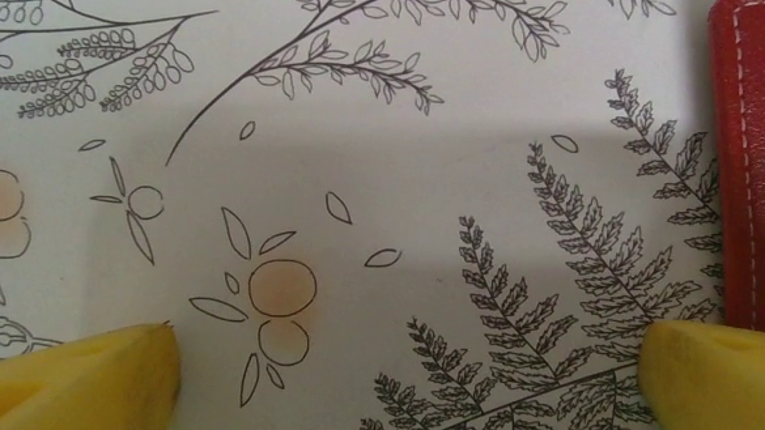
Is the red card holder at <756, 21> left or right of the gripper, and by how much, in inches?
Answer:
right: 2.1in
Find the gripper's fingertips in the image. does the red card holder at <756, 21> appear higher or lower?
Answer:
higher
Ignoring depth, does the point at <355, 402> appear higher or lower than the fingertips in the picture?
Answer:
lower
